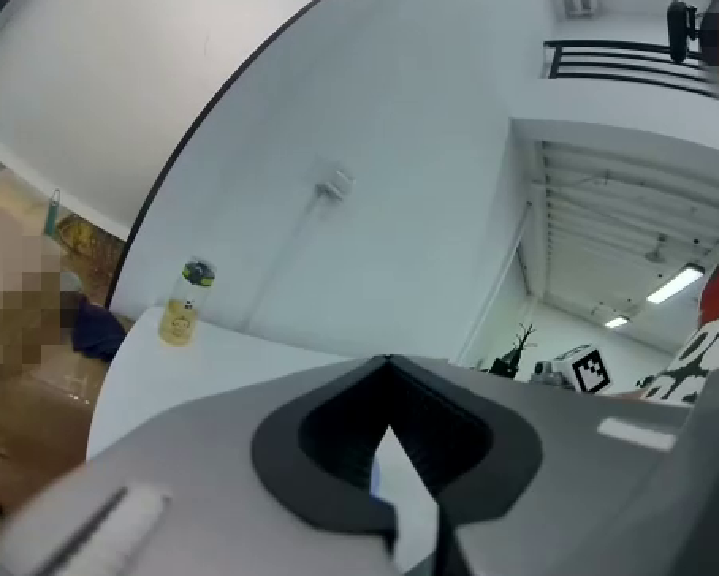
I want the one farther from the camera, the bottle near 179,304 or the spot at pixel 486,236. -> It's the spot at pixel 486,236.
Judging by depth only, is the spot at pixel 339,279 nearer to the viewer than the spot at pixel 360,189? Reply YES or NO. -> NO
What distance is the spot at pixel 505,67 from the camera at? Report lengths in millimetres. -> Approximately 864mm.
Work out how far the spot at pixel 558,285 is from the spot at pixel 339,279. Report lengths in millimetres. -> Estimated: 4681mm.
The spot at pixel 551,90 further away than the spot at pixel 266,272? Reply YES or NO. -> YES
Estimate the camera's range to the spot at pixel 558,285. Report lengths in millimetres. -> It's 3618mm away.
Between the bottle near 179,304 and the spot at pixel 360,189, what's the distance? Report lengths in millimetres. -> Estimated: 572mm.
